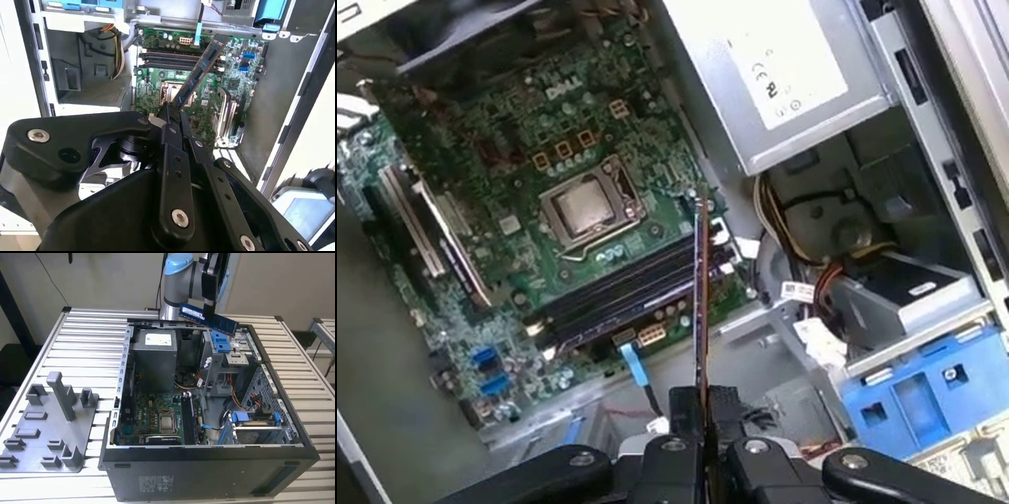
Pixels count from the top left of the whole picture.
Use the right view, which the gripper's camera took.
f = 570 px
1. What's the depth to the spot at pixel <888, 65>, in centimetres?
26.5
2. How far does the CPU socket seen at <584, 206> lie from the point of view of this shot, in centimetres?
41.5
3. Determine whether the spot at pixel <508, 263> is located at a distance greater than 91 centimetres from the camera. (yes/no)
no
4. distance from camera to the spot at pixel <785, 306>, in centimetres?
43.6
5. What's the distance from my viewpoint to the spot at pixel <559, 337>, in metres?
0.420
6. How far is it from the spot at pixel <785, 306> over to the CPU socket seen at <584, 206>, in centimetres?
16.8
